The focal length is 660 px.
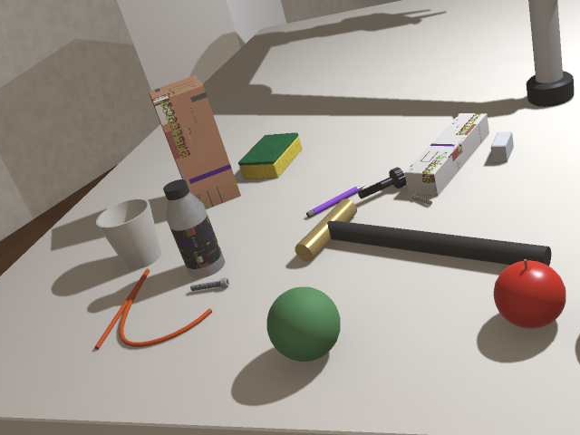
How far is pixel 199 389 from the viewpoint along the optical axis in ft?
2.217

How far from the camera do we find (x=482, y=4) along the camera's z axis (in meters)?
1.632

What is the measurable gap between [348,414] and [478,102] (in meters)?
0.694

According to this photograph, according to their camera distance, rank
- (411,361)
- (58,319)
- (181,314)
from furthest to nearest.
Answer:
1. (58,319)
2. (181,314)
3. (411,361)

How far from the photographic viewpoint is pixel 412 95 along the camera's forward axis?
1223 millimetres

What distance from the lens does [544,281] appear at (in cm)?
59.2

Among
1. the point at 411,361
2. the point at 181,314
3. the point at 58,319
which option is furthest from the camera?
the point at 58,319

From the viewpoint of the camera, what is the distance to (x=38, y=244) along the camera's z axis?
3.589 feet

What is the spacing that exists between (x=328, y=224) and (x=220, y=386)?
0.876 feet

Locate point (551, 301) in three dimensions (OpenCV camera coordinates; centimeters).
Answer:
(23.5, 7.5, 58.9)

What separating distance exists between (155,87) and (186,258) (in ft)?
4.690

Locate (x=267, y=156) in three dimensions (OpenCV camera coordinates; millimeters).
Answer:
(-36, -99, 1072)

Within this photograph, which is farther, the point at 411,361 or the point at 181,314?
the point at 181,314

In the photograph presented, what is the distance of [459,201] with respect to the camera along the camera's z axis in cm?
85.5

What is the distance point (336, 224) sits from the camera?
839 millimetres

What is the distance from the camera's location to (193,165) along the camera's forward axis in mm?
1003

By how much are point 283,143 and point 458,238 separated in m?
0.440

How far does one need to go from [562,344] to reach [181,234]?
46.0cm

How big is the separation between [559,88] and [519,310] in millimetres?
541

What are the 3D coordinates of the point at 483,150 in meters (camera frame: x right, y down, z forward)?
(0.282, -0.097, 0.959)

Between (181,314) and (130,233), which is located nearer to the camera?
(181,314)

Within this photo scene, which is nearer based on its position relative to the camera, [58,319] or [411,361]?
[411,361]

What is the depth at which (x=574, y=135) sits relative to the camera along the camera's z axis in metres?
0.926
